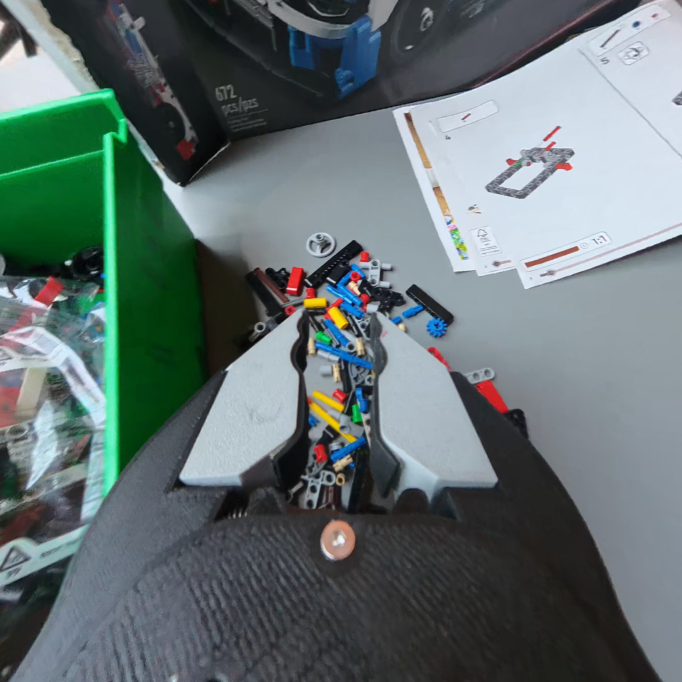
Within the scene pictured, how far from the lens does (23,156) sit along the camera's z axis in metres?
0.171

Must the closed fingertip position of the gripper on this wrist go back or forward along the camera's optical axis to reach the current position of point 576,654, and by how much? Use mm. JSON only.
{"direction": "back", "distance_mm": 114}

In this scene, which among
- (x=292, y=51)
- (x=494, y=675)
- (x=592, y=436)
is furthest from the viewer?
(x=292, y=51)

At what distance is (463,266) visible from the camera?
8.72 inches

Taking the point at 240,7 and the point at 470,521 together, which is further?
the point at 240,7

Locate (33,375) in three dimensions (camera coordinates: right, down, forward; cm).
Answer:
(-15.8, 1.8, 14.7)

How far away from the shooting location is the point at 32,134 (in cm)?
16.2

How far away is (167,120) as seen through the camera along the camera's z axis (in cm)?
23.1

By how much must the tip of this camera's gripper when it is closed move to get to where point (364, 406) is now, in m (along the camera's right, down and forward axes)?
(0.015, 0.057, 0.029)

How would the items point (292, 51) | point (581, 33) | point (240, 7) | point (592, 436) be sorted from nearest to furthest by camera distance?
point (592, 436) < point (240, 7) < point (292, 51) < point (581, 33)

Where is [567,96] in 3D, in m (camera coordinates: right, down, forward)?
(0.194, -0.209, 0.245)

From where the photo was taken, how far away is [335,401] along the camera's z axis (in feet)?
0.633

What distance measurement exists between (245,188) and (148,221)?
4.84 inches

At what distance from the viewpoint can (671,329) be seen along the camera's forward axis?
0.641ft

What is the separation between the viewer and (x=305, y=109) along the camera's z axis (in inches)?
10.69

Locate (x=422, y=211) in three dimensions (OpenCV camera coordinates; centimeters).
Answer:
(6.9, -10.9, 24.2)

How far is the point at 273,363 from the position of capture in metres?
0.097

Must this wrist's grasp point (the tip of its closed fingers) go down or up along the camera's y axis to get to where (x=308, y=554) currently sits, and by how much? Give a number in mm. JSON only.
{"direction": "down", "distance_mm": 51}

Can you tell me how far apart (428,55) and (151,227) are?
0.278 m

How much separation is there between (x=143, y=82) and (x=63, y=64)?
0.043m

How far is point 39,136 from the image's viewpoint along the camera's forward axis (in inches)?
6.44

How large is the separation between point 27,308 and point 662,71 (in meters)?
0.473

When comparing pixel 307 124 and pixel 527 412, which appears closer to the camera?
pixel 527 412

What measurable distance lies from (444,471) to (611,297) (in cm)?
23.0

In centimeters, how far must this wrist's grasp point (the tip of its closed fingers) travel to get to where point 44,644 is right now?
13.3

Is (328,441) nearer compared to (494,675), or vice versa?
(494,675)

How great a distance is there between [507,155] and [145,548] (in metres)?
0.333
